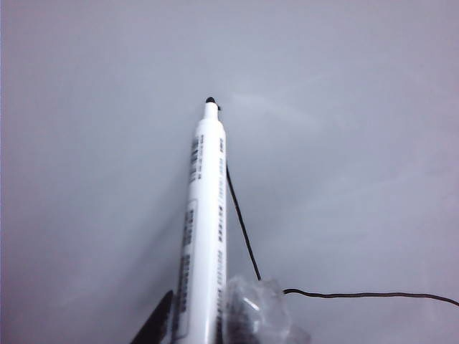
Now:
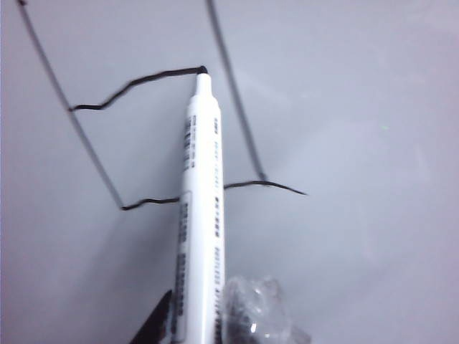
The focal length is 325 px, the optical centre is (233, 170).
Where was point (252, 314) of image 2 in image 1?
moved
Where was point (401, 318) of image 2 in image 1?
out of view
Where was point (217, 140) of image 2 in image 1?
moved
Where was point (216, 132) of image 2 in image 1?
moved
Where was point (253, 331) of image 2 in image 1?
moved
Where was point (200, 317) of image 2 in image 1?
moved
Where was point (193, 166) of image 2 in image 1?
moved
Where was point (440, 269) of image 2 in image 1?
out of view
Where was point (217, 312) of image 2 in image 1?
moved
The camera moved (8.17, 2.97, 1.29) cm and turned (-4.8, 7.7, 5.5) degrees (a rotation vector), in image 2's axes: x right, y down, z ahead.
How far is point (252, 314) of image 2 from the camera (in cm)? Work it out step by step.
In image 1: it moved, so can't triangulate
Depth by eye ≈ 8.3 cm
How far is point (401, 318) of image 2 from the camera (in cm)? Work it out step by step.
In image 1: out of view, so can't triangulate
Depth by eye ≈ 18.8 cm
